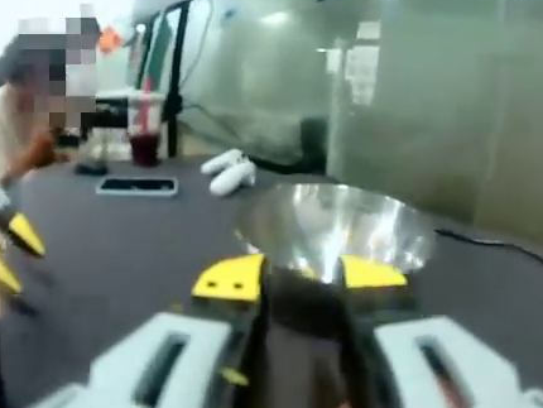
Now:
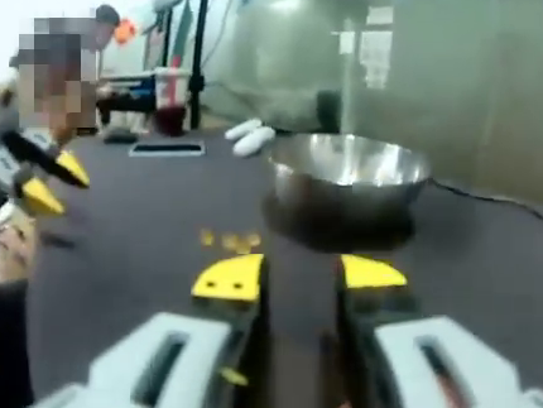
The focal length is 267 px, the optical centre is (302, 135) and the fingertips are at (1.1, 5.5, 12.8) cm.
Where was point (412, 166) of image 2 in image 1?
[413, 228]
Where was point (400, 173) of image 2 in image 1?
[400, 236]
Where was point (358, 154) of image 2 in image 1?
[350, 212]
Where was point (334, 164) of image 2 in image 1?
[321, 224]
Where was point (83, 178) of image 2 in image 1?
[38, 247]
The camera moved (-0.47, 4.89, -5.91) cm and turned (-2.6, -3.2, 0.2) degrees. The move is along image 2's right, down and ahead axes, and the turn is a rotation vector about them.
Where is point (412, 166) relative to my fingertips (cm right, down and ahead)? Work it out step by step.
In image 1: (413, 228)
Lens distortion: too large to triangulate
Estimated depth ≈ 32.4 cm
Right of the camera ≈ 14.3 cm
Down from the camera ≈ 3.9 cm
Offset = (right, down, depth) − fingertips = (14.3, 3.9, 32.4) − (1.1, 5.5, 12.8) = (13.2, -1.6, 19.6) cm
Would closing now pinch that exact spot? no
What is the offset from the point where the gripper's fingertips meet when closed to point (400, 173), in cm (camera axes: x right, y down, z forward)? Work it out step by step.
In image 1: (400, 236)
Lens distortion: too large to triangulate
Estimated depth ≈ 33.4 cm
Right of the camera ≈ 13.1 cm
Down from the camera ≈ 5.0 cm
Offset = (right, down, depth) − fingertips = (13.1, 5.0, 33.4) − (1.1, 5.5, 12.8) = (12.0, -0.5, 20.6) cm
Would closing now pinch that exact spot? no
